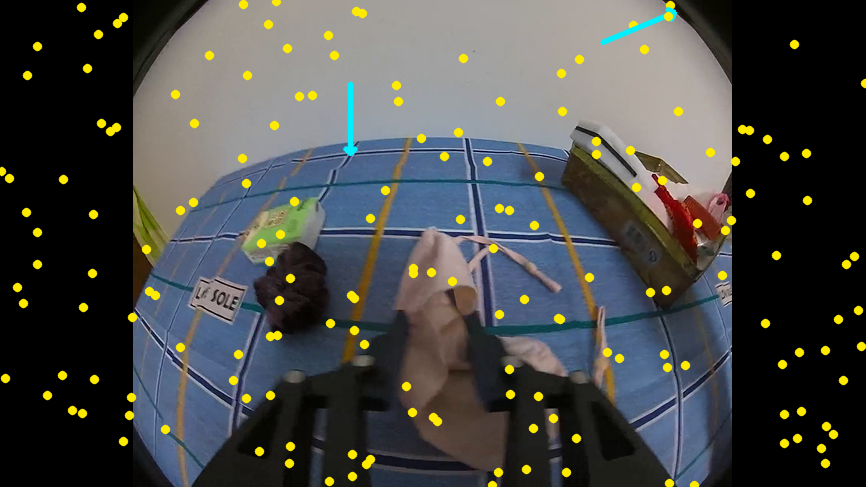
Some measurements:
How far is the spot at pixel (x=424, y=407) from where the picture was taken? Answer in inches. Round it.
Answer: 3 inches
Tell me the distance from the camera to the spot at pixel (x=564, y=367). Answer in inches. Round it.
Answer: 4 inches
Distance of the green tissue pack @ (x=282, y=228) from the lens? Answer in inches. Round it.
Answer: 6 inches
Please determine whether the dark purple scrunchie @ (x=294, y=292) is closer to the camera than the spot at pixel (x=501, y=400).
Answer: No
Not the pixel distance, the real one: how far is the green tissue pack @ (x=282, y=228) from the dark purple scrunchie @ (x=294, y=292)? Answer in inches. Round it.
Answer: 3 inches
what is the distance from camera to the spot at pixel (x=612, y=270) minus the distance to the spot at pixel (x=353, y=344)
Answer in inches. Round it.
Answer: 1 inch
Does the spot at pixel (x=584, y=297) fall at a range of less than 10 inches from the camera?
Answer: Yes
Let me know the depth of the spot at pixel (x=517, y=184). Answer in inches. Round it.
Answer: 9 inches
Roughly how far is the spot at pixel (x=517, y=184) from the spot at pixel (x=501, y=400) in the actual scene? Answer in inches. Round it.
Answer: 8 inches
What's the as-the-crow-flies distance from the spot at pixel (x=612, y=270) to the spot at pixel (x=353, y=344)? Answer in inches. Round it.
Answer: 8 inches
